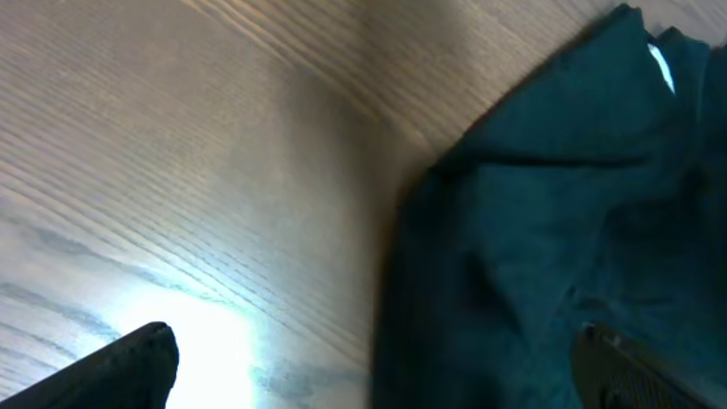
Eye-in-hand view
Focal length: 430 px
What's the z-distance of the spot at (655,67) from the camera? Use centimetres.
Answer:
About 41.1 centimetres
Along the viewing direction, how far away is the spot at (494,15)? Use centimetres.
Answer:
About 37.7 centimetres
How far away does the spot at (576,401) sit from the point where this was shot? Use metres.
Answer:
About 0.389 metres
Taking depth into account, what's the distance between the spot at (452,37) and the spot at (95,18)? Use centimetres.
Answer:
About 27.8 centimetres
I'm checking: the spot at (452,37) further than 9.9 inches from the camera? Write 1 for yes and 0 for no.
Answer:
1
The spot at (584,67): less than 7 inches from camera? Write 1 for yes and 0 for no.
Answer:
0
